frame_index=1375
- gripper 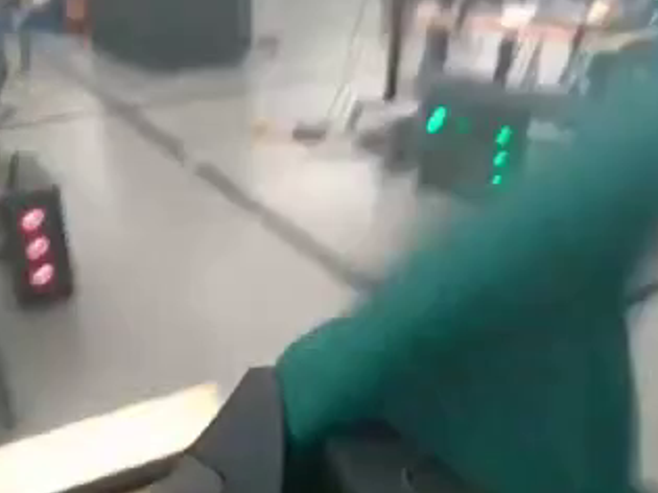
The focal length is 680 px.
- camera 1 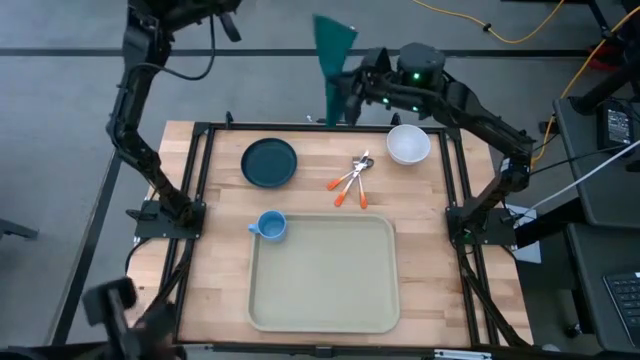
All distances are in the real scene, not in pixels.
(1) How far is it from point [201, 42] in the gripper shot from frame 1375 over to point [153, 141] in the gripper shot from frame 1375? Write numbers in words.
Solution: four feet
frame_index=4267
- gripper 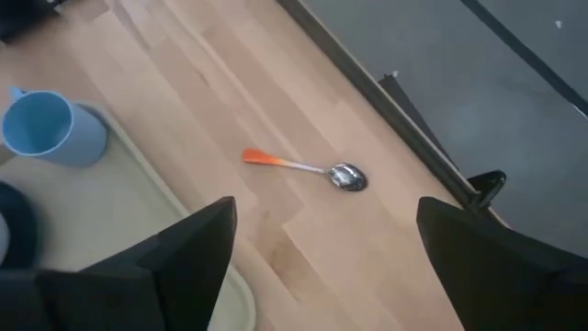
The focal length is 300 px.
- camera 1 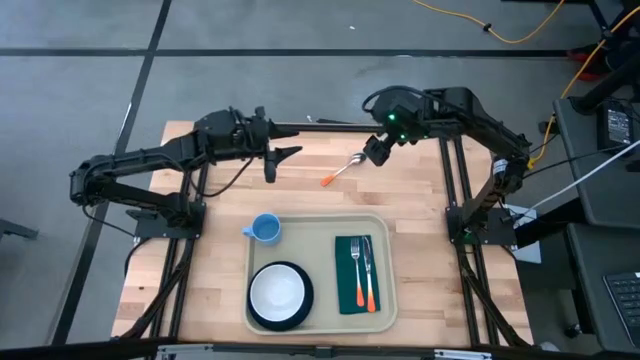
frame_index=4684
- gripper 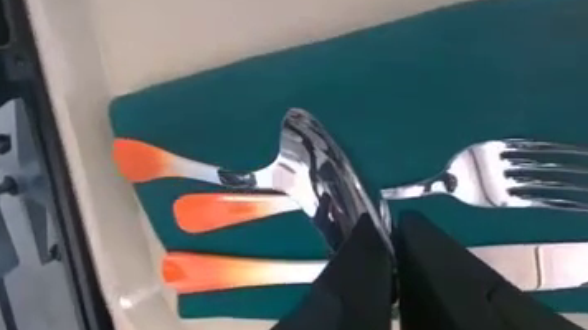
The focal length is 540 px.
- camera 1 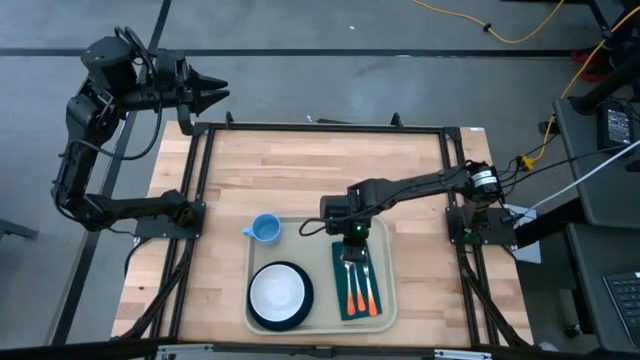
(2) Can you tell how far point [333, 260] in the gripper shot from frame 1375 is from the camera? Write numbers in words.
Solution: ten feet
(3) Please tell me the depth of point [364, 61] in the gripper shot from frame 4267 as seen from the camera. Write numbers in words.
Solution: five feet
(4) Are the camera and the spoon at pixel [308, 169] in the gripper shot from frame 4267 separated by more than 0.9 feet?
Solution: yes
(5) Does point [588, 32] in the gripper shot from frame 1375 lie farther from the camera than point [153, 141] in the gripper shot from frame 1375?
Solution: no
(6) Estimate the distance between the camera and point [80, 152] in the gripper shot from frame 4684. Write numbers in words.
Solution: one foot
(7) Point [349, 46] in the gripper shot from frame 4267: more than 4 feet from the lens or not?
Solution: yes
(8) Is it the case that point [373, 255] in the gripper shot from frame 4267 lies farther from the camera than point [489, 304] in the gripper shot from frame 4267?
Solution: yes
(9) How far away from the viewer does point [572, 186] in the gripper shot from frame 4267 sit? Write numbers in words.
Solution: five feet
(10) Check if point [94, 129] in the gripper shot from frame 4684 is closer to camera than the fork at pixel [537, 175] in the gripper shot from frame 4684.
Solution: no
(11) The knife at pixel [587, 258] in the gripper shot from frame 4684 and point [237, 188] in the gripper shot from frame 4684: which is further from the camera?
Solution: point [237, 188] in the gripper shot from frame 4684
